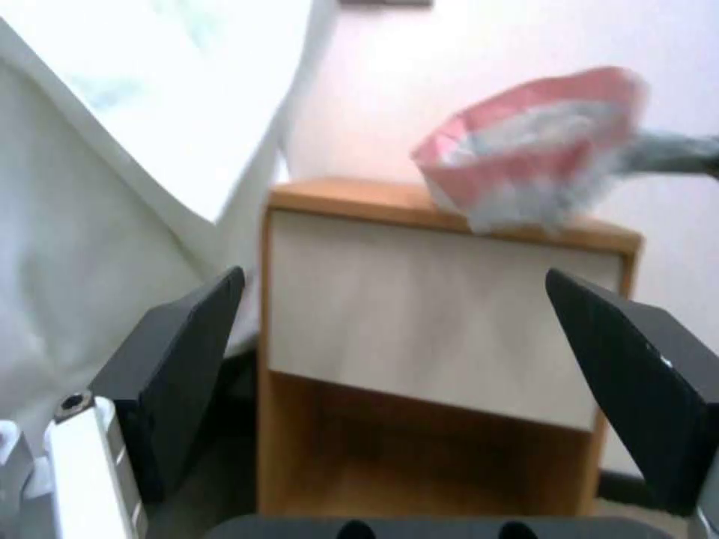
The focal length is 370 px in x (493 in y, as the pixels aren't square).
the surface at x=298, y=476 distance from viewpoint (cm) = 61
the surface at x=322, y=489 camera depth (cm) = 60
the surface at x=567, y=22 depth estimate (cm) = 61
